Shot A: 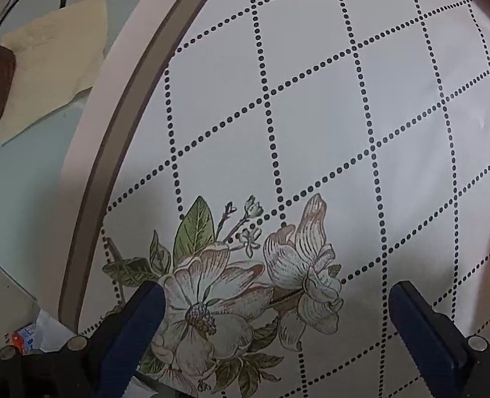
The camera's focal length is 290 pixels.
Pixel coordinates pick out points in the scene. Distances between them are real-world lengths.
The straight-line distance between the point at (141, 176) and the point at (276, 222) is 89 millimeters.
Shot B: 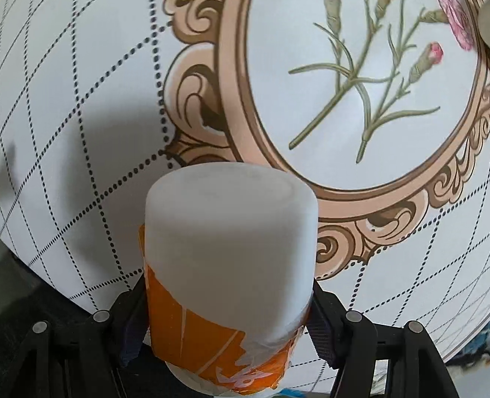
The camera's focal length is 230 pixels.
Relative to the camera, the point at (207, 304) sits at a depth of 67 millimeters.
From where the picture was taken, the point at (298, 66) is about 103 millimeters away.
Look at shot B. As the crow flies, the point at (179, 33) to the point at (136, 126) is 63 millimeters.
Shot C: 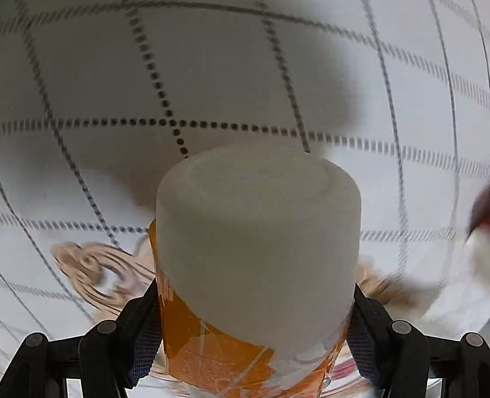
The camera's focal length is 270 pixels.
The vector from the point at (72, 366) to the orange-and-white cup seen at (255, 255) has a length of 75 millimeters.
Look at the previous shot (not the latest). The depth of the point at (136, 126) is 126 millimeters.
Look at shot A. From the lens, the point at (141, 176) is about 172 millimeters away.
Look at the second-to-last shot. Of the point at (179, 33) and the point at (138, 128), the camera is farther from the point at (138, 128).
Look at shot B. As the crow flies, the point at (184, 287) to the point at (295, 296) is 38 millimeters.
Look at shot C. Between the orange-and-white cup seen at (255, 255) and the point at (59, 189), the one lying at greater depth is the point at (59, 189).
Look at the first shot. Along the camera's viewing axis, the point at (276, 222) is 163 millimeters out.
